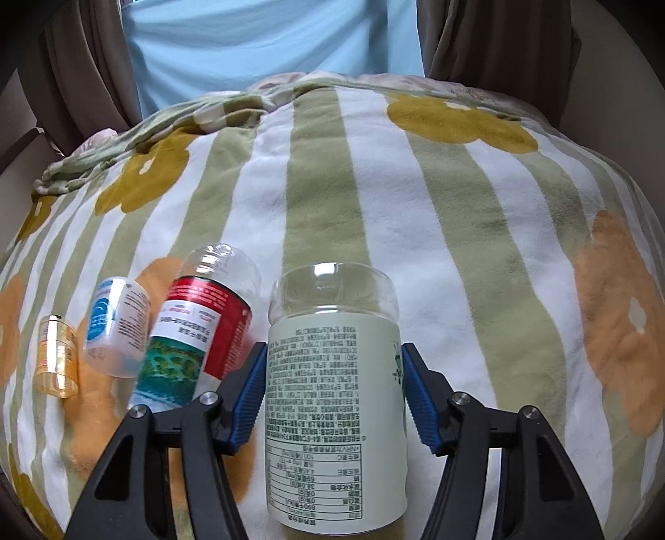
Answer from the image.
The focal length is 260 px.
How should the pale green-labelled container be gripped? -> Grip it gently around its sides, without squeezing hard enough to dent it.
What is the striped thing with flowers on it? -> A blanket or bedspread
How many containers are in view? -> There are four containers.
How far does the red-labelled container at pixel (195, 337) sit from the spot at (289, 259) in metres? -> Roughly 0.114 m.
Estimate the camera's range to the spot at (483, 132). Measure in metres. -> It's 0.260 m away.
